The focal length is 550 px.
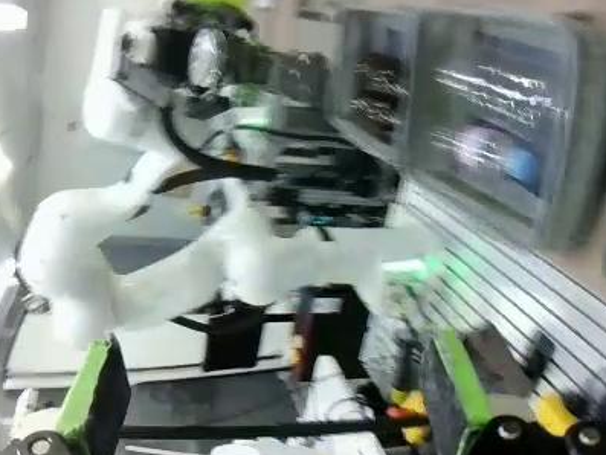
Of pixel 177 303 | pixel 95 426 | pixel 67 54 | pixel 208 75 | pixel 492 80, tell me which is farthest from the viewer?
pixel 67 54

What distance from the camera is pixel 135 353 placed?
13.831 ft

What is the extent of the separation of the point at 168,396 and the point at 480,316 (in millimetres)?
3456

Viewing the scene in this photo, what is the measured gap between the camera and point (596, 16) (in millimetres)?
487

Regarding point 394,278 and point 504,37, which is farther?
point 394,278

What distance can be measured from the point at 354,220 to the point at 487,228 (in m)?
2.23

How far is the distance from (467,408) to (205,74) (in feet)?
1.59

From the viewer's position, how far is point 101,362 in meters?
0.12

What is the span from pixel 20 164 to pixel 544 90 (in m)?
4.81

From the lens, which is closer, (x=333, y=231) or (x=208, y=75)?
(x=208, y=75)

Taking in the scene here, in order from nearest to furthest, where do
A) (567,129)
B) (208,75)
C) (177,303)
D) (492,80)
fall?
(567,129), (208,75), (492,80), (177,303)

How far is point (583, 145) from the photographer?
1.450 ft

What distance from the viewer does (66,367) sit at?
4.12 metres

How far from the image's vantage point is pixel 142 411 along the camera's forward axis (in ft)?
12.22

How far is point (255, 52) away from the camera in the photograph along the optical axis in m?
0.53

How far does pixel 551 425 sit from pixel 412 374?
17.91 inches

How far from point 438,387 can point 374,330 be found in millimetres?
1152

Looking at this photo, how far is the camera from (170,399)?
3.87 meters

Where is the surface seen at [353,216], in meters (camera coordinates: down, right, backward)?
(-0.057, 0.255, -2.778)

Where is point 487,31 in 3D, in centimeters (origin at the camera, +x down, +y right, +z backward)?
(-24.6, 23.9, -64.6)

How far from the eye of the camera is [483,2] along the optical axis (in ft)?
2.24

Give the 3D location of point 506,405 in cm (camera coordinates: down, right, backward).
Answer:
(3.9, 4.4, -11.0)
